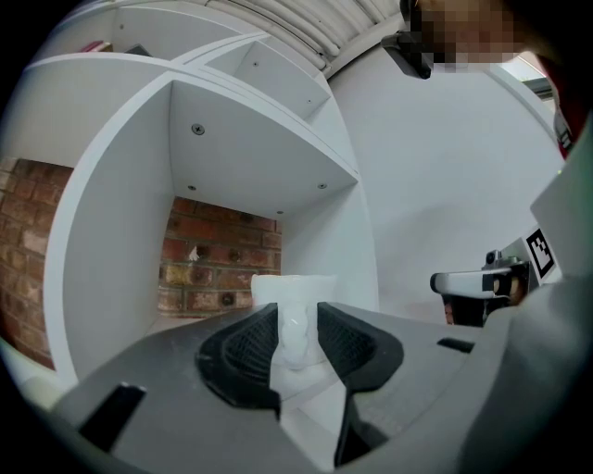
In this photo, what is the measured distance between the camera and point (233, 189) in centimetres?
22.2

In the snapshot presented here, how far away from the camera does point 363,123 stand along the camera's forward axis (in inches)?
23.88

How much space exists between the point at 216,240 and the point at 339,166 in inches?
12.94

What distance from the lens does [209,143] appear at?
12.9 centimetres

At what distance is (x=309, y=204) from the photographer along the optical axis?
281 millimetres

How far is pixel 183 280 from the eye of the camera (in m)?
0.265

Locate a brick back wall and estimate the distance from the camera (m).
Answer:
(219, 264), 0.327 m

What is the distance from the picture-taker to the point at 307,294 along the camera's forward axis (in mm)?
110

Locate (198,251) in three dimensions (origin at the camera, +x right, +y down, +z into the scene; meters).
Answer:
(-0.244, 0.037, 0.300)

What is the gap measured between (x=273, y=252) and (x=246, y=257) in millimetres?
91

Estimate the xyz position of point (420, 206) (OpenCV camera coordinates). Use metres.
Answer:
(0.426, -0.104, 0.393)

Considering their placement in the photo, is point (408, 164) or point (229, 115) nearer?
point (229, 115)

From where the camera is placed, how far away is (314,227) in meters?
0.273

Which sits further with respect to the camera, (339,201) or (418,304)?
(418,304)

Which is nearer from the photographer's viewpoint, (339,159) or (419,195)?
(339,159)

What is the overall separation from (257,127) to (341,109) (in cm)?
104.6

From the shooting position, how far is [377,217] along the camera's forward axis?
0.512 m

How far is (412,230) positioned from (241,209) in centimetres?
53.5
